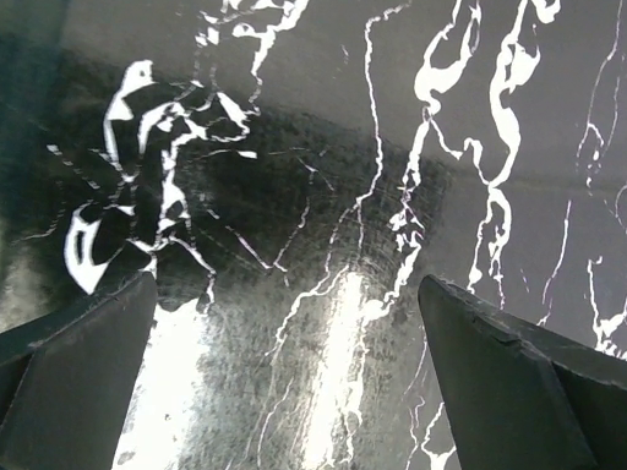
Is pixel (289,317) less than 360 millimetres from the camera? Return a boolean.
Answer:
true
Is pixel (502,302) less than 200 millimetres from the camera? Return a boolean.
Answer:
false
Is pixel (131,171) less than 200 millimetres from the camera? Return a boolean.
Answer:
true
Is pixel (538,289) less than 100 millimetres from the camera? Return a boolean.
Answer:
false
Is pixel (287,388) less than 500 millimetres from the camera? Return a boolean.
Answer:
true
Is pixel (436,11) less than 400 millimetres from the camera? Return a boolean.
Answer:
true
